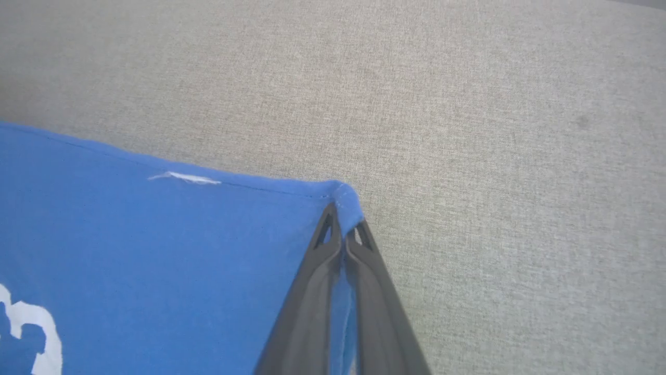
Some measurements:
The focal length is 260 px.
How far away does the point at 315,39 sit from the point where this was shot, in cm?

about 20.7 centimetres

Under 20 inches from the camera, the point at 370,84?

yep

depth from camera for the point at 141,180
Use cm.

about 16.9 centimetres

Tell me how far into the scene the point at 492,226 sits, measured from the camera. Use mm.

about 152 millimetres

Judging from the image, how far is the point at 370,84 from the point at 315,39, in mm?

about 63 millimetres

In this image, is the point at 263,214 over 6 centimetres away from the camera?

yep

